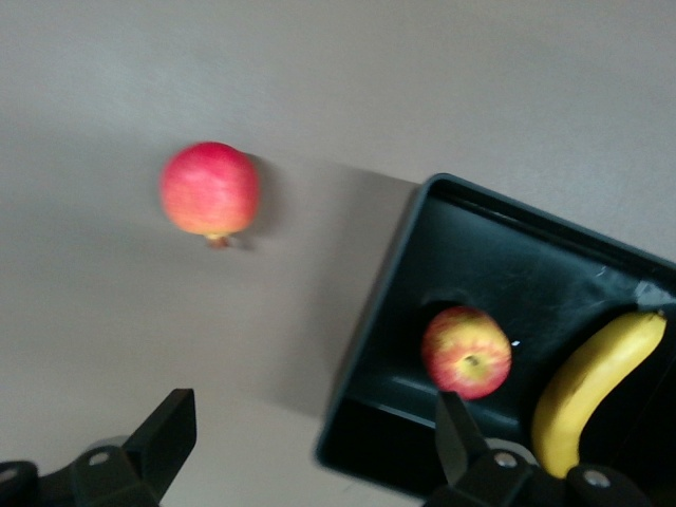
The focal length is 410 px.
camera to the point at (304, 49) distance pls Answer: ~34.4 cm
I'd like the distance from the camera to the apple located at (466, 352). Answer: ~32.1 cm
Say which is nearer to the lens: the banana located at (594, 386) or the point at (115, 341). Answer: the banana located at (594, 386)
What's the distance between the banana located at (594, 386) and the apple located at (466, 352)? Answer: ~12.5 cm
